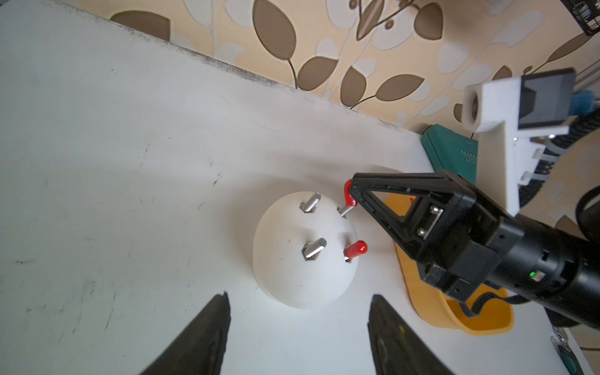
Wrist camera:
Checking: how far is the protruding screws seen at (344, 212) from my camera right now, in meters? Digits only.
0.214
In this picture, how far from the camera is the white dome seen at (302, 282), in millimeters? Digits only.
185
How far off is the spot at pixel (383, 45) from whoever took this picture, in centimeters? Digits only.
45.3
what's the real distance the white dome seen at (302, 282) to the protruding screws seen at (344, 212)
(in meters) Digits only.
0.076
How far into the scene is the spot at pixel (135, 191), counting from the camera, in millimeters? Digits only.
251
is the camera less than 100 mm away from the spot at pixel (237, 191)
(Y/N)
N.
